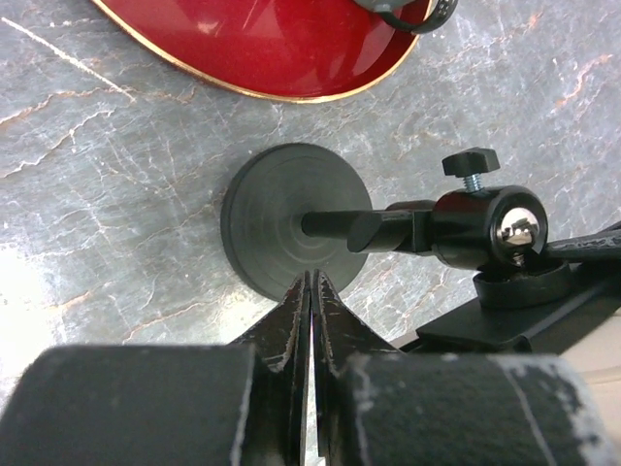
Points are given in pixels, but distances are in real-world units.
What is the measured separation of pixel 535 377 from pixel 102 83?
25.1cm

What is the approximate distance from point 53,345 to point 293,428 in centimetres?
20.6

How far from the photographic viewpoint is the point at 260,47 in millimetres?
259

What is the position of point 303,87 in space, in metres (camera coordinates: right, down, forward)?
(-0.009, -0.105, 0.273)

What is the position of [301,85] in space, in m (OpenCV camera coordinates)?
(-0.011, -0.107, 0.273)

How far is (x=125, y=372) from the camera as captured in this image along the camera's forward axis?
33 mm

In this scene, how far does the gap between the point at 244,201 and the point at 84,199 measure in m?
0.090

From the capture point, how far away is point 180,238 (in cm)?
23.6

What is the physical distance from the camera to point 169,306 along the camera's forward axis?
0.232m

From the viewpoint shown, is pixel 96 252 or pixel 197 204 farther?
pixel 197 204

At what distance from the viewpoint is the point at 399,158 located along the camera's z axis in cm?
32.5

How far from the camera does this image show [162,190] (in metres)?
0.231

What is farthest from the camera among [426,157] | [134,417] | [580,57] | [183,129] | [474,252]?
[580,57]

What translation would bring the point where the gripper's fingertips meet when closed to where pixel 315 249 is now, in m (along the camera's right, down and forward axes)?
(0.002, -0.008, 0.118)

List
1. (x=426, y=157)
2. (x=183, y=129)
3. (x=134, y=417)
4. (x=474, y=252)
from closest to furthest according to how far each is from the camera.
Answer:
(x=134, y=417) < (x=474, y=252) < (x=183, y=129) < (x=426, y=157)

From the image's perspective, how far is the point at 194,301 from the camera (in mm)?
240

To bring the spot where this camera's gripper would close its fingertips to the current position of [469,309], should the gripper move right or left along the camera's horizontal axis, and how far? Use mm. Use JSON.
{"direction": "right", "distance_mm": 49}

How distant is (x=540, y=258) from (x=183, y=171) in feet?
0.656

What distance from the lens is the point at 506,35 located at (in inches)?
15.84

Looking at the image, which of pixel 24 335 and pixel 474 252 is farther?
pixel 24 335

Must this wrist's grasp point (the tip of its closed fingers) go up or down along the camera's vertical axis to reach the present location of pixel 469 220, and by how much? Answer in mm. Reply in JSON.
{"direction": "up", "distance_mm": 23}

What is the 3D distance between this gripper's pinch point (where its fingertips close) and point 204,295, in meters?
0.118

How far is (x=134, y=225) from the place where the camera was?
0.223 m

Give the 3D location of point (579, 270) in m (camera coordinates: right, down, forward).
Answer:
(0.080, 0.011, 0.114)

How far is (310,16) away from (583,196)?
1.350 feet

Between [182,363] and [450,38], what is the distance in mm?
406
